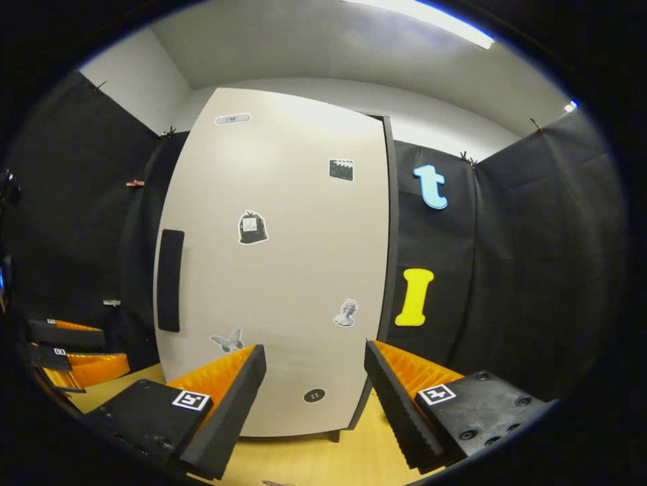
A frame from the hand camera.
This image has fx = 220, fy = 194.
Compare point [327, 85] with point [423, 273]: which one is closer to the camera? Format: JSON
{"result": "point [423, 273]"}
Taking 100 cm as the threshold, is point [419, 304] beyond it from the camera? Format: JSON
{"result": false}
am i right that point [149, 280] is further from camera than point [369, 223]
Format: JSON
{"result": true}
